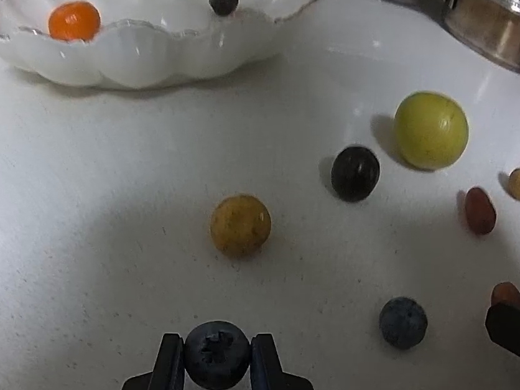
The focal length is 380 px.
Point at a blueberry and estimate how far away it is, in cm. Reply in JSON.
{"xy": [402, 318], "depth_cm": 14.4}
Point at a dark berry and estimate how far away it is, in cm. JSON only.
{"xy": [215, 349], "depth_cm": 11.4}
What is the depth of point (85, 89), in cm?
25.2
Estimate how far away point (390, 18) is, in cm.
37.5
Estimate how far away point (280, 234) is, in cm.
18.3
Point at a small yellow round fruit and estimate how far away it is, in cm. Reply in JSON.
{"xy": [239, 222], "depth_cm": 16.1}
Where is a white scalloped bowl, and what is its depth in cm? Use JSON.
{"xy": [160, 35], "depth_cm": 17.3}
